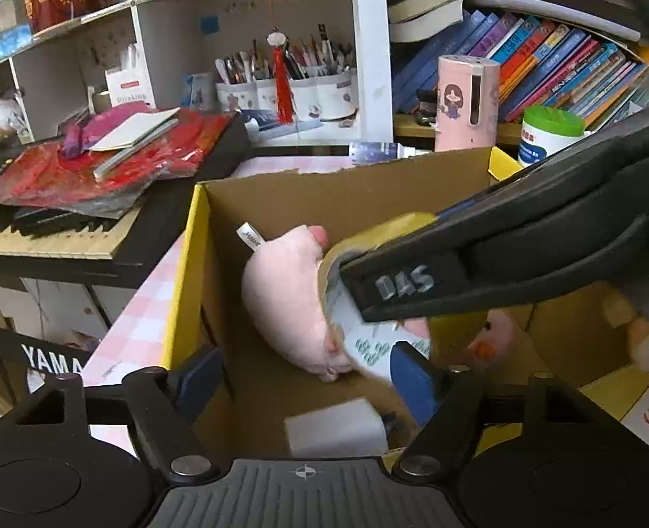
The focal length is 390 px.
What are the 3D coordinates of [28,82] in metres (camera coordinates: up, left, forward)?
(0.428, 0.695, 0.649)

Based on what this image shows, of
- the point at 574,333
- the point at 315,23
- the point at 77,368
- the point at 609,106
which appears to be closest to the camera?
the point at 574,333

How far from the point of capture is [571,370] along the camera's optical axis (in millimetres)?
216

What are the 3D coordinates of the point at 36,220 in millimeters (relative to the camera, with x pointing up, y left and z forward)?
(57, 382, 416)

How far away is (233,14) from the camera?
2.365ft

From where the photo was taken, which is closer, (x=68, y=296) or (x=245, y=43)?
(x=245, y=43)

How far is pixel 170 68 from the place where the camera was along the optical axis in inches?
25.82

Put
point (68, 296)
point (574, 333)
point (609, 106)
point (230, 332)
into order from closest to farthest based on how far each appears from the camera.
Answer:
point (574, 333)
point (230, 332)
point (609, 106)
point (68, 296)

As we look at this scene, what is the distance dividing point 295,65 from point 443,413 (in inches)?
28.92

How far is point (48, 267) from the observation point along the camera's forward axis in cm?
41.5

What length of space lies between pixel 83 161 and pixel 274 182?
1.347 feet

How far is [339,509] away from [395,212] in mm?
269

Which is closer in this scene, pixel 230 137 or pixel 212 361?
pixel 212 361

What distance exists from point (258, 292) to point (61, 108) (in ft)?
2.99

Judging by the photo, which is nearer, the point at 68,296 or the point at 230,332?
the point at 230,332

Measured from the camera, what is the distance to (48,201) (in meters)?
0.41

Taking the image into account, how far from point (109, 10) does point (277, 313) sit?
2.206ft

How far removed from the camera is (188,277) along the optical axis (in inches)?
7.30

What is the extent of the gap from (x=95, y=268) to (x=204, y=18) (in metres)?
0.65

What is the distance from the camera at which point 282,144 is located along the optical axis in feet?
2.13

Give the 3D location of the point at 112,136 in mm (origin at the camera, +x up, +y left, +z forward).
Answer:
(205, 340, 539)

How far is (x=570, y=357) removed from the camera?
0.22 metres

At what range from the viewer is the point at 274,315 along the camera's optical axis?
248 millimetres
